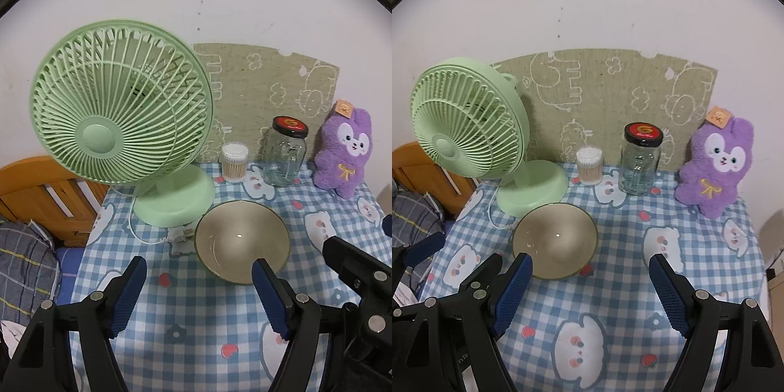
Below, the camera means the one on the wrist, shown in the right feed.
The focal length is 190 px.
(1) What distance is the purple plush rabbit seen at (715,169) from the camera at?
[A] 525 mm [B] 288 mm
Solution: B
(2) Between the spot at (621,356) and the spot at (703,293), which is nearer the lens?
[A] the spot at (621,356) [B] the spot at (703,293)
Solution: B
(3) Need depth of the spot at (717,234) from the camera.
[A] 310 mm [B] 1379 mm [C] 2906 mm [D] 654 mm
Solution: A
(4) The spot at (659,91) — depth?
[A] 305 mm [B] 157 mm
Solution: A
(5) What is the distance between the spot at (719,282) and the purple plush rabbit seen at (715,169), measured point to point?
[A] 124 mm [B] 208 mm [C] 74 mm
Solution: B
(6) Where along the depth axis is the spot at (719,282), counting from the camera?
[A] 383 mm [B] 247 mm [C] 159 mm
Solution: B
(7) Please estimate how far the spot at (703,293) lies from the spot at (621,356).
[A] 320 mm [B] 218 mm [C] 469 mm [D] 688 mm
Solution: B
